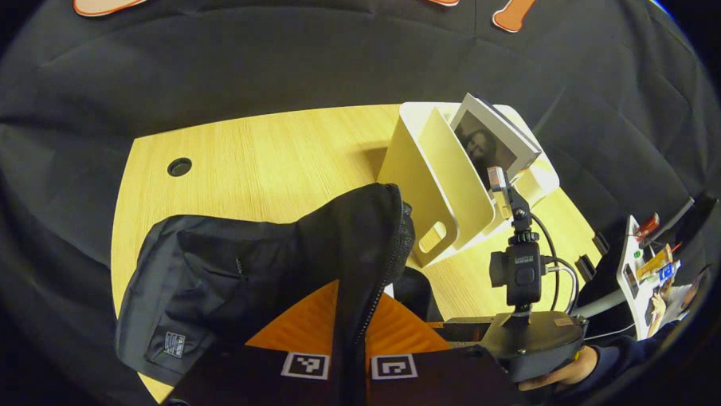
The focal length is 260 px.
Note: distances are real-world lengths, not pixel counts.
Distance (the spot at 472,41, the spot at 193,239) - 32.6 inches
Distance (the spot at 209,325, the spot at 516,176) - 19.7 inches
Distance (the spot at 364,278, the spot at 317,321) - 1.5 inches
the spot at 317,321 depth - 4.0 inches
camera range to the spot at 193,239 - 11.4 inches
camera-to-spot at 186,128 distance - 19.6 inches
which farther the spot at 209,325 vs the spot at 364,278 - The spot at 209,325
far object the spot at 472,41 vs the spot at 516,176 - The spot at 472,41
